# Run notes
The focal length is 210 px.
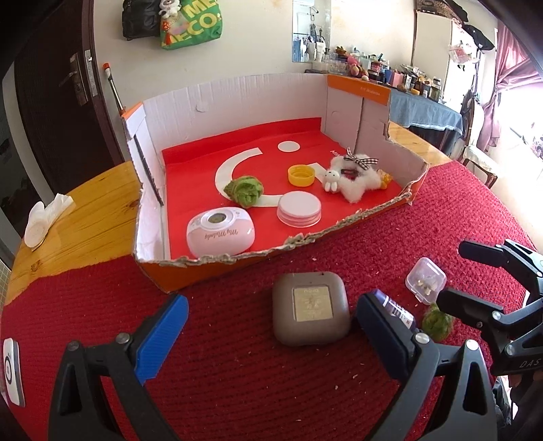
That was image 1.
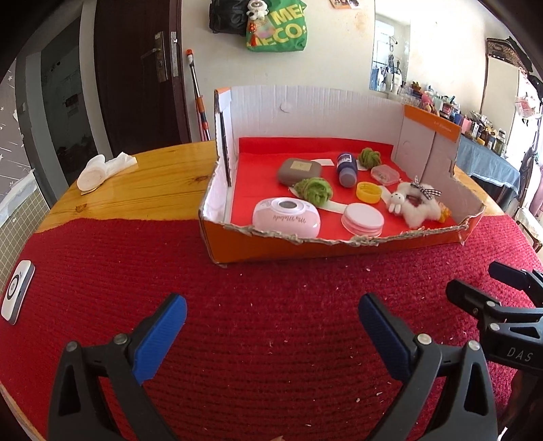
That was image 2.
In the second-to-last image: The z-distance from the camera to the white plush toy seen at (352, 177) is 197 millimetres.
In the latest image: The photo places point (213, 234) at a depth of 129 millimetres.
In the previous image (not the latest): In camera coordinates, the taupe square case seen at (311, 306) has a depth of 118 millimetres.
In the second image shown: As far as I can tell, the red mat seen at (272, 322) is 122 millimetres from the camera.
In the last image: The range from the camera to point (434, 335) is 103 millimetres.
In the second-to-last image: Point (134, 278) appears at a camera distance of 150 millimetres.
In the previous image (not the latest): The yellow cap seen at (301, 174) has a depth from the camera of 228 millimetres.
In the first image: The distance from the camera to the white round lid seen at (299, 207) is 175 millimetres.
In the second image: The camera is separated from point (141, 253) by 161 millimetres.
